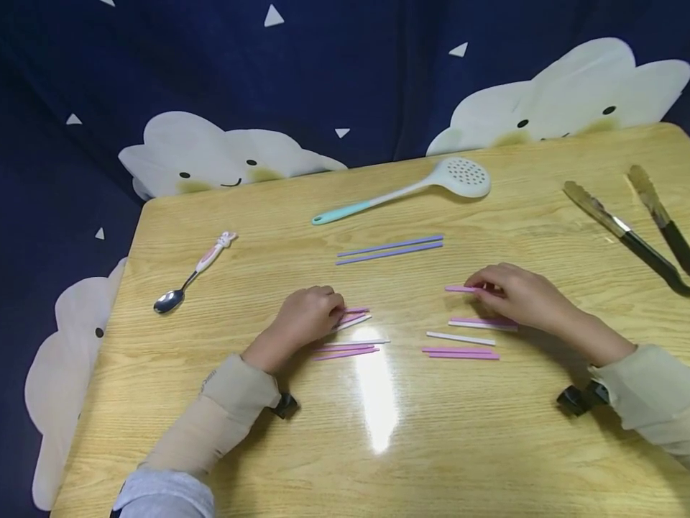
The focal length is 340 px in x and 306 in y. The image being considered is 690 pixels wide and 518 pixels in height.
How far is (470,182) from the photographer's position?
0.563 metres

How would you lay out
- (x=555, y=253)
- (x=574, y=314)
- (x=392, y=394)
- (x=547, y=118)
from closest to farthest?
1. (x=574, y=314)
2. (x=392, y=394)
3. (x=555, y=253)
4. (x=547, y=118)

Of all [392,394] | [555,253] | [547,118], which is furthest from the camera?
[547,118]

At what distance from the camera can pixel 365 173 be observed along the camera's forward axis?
637mm

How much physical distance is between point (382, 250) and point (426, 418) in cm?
26.7

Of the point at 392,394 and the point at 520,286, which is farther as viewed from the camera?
the point at 392,394

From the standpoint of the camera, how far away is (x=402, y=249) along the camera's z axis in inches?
21.52

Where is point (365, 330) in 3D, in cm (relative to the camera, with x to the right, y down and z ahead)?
(2.9, 11.2, 48.9)

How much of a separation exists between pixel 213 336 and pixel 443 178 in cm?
45.4

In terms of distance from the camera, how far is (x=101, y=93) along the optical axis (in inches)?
19.65

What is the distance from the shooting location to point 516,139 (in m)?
0.622

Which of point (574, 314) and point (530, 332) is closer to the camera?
point (574, 314)

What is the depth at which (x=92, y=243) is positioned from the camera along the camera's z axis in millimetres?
540

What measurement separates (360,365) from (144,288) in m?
0.394

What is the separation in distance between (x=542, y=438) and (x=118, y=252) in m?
0.697

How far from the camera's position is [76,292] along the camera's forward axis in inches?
19.67

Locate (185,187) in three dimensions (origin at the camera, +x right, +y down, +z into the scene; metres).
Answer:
(-0.319, -0.158, 0.674)

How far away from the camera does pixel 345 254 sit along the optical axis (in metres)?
0.559

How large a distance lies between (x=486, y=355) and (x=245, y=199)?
500 mm

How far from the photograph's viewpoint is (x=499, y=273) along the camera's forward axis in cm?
40.0

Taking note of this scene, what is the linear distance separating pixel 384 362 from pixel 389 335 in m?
0.042

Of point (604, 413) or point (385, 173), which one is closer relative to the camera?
point (604, 413)

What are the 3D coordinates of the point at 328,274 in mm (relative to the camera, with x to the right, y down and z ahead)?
(-27, 27, 545)
